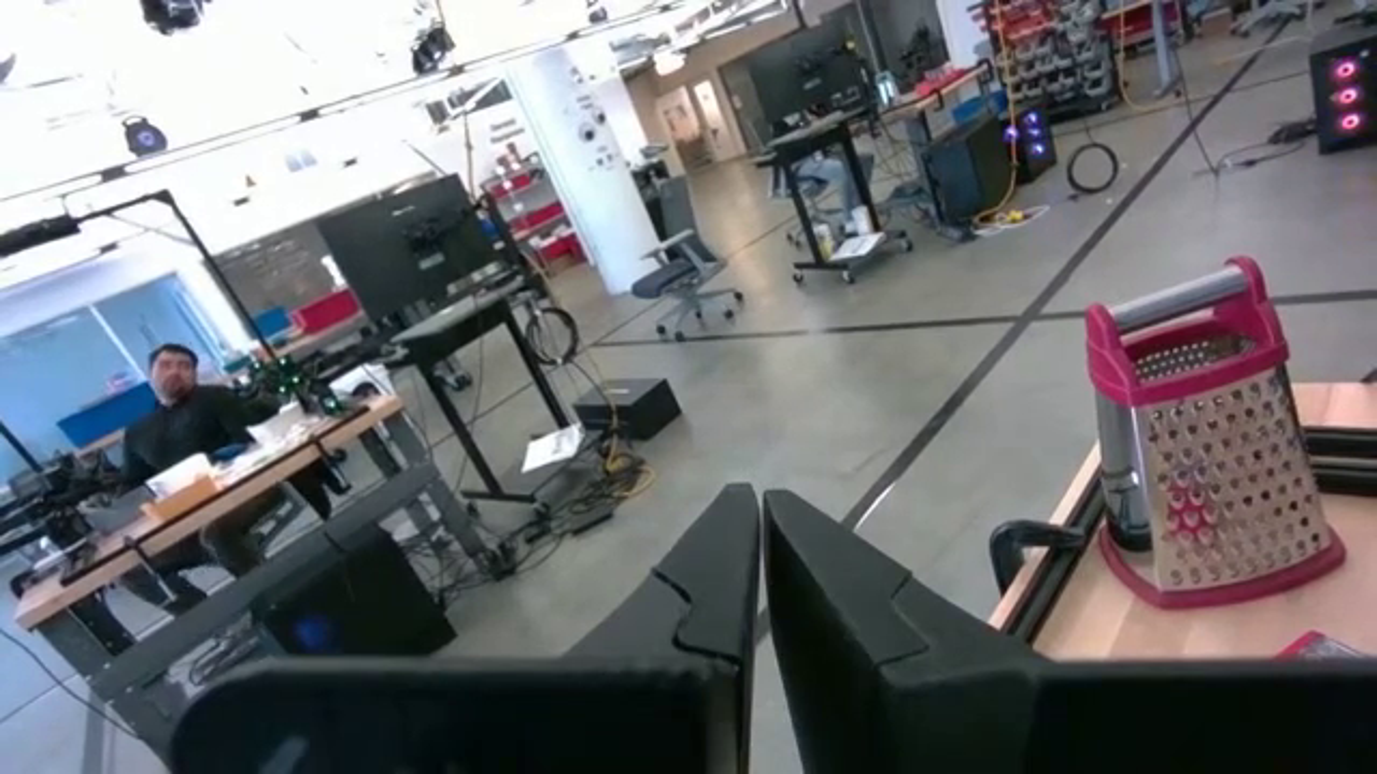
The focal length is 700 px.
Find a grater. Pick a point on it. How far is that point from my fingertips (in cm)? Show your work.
Where the fingertips would meet: at (759, 515), depth ≈ 11.0 cm
Grater: at (1216, 538), depth ≈ 51.8 cm
Ahead = object depth - fingertip depth = 51.8 - 11.0 = 40.8 cm
Right of the fingertips ≈ 38.2 cm
Down from the fingertips ≈ 9.0 cm
Distance = √(ahead² + right² + down²) = √(40.8² + 38.2² + 9.0²) = 56.6 cm
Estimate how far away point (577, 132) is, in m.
5.26
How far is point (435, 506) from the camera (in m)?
2.89
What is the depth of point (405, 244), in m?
2.87
